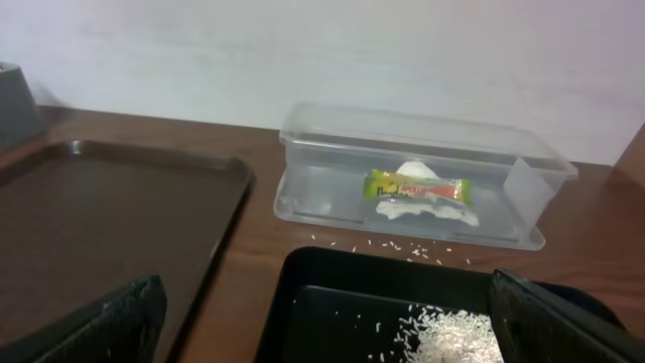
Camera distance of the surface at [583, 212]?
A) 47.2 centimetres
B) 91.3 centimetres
A

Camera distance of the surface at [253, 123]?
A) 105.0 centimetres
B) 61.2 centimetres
B

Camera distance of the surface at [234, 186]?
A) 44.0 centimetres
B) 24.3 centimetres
A

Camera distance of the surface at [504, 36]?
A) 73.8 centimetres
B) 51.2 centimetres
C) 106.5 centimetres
B

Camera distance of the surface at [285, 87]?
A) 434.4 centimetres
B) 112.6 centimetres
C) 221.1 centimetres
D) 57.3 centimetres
D

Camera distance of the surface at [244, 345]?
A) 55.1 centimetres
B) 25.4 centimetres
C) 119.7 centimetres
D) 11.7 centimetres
B

